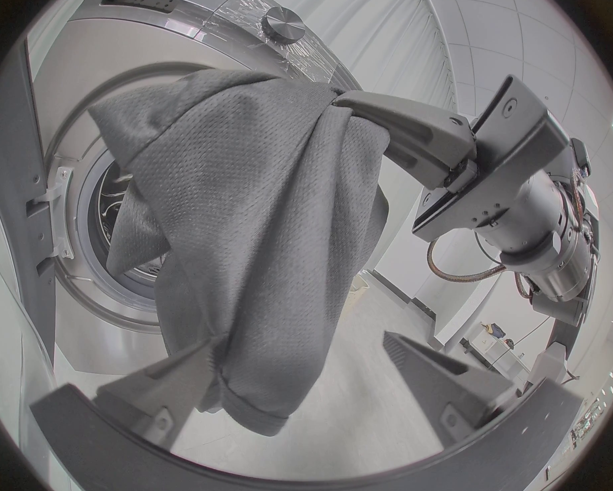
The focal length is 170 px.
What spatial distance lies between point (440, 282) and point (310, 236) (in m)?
2.661

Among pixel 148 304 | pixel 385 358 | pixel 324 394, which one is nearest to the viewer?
pixel 148 304

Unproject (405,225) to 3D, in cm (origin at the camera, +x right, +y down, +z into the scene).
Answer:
(136.0, -27.1, 219.2)

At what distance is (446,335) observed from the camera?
4.093 ft

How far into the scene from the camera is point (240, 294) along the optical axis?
0.244 ft

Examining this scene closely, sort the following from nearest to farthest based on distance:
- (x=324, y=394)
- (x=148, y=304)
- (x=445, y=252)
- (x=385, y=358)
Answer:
1. (x=148, y=304)
2. (x=324, y=394)
3. (x=385, y=358)
4. (x=445, y=252)

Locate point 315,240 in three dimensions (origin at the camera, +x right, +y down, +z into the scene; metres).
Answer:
(0.004, -0.002, 0.071)

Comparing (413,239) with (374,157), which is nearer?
(374,157)

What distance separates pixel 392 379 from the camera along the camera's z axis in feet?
2.507

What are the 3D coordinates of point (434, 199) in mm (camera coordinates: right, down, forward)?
(87, -31, 100)

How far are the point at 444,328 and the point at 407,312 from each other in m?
0.535

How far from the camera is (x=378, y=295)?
6.113 feet

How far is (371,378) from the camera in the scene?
0.728 m

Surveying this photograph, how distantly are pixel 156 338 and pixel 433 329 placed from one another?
2.428 metres

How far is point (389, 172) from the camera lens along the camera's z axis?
1.402m

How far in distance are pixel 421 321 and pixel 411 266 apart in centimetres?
72.8

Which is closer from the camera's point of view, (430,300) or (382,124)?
(382,124)

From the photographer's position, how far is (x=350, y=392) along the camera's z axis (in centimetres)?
60.4

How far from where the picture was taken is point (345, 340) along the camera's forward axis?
0.919m

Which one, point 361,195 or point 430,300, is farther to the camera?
point 430,300

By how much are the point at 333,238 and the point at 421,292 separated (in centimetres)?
265.8

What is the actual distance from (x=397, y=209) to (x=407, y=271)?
87.2cm

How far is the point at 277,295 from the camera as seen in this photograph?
0.070 metres
